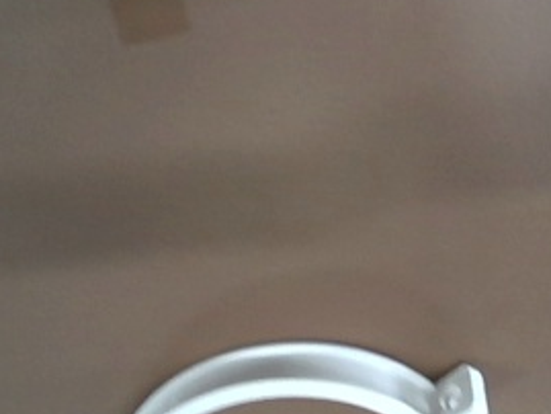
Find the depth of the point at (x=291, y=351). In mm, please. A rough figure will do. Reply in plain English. It's about 315 mm away.
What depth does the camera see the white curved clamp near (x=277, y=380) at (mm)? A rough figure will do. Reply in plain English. The white curved clamp near (x=277, y=380) sits about 300 mm away.
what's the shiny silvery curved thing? It looks like a metal ring or band clamp with a lug on one end, only partly in view.
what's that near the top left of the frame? It's a small tan-brown patch with straight edges, possibly a bit of tape or cardboard.
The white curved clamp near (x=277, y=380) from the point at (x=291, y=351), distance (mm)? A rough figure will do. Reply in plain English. roughly 18 mm
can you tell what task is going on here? Not clear from this frame
